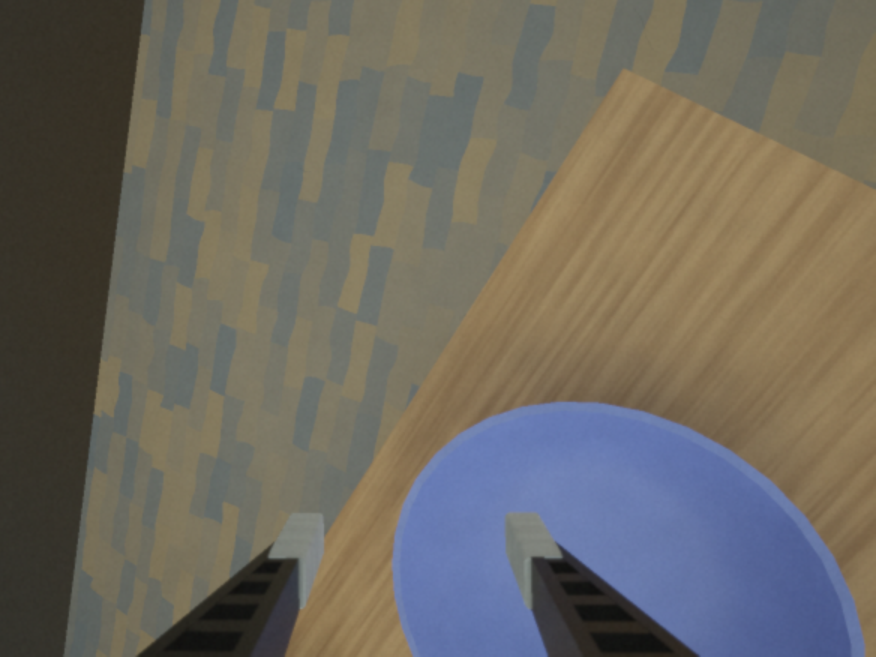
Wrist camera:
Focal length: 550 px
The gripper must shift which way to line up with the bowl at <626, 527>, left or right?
Right.
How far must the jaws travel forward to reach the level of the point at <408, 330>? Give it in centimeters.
8.4 centimeters.
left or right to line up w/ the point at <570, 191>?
Right.
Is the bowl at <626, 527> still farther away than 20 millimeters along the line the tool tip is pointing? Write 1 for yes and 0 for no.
1
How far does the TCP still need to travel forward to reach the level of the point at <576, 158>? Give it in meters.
0.053 meters.
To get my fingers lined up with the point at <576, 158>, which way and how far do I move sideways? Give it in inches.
Right by 2.3 inches.
